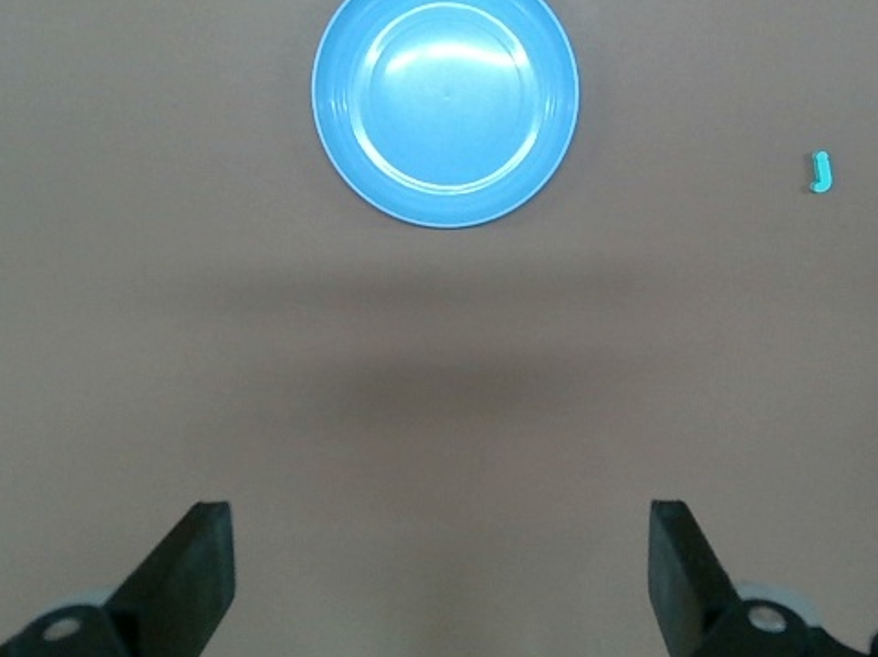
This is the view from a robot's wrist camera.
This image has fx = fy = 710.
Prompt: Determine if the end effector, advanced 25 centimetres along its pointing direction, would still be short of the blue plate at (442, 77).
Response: yep

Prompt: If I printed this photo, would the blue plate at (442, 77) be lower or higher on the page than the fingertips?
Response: higher

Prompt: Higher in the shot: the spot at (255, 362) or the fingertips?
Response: the spot at (255, 362)

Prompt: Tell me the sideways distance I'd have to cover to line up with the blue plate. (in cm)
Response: 2.5 centimetres to the left

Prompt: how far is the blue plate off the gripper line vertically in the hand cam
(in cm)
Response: 15.9 centimetres up

